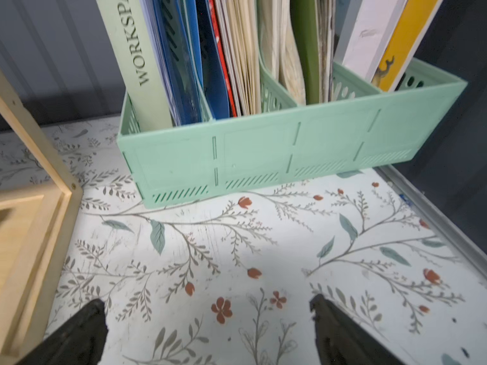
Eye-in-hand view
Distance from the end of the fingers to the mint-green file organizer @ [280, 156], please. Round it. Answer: About 18 cm.
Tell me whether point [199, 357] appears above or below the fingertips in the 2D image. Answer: Below.
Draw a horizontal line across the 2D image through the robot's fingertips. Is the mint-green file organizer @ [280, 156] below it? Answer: No.
